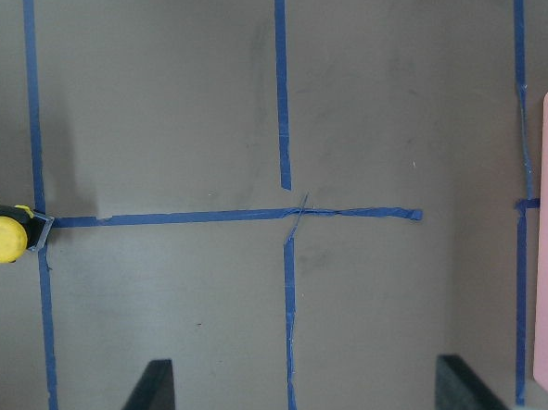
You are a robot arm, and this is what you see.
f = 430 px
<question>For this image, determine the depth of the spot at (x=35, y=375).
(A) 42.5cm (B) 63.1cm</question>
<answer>A</answer>
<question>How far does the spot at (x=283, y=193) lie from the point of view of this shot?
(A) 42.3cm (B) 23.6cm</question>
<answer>A</answer>
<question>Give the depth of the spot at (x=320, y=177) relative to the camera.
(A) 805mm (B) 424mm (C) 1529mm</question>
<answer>B</answer>
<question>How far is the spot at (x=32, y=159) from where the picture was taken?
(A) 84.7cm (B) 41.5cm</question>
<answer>B</answer>
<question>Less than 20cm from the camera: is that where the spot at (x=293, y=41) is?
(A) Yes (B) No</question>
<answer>B</answer>
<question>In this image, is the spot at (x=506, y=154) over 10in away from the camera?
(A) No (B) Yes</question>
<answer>B</answer>
